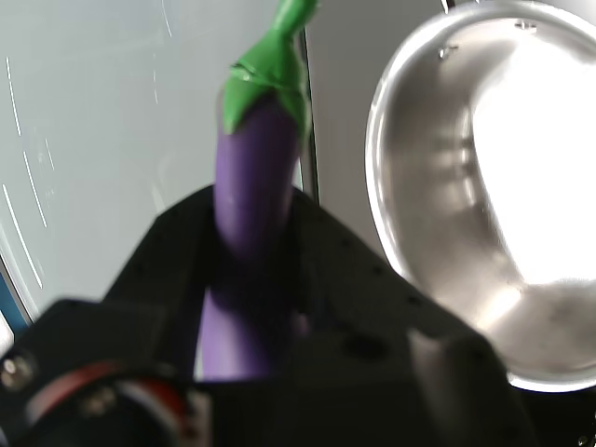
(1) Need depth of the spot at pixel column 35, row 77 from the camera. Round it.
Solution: 30 centimetres.
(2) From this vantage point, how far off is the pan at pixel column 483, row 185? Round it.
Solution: 28 centimetres.
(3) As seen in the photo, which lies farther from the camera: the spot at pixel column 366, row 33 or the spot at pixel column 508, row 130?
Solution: The spot at pixel column 366, row 33.
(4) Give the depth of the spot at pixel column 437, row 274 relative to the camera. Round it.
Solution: 27 centimetres.
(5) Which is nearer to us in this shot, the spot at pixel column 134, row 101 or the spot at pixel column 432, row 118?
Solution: The spot at pixel column 432, row 118.
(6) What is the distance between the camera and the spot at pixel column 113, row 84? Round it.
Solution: 35 centimetres.
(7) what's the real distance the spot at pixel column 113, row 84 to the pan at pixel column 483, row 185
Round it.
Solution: 35 centimetres.
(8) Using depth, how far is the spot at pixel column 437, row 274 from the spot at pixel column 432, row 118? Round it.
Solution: 11 centimetres.
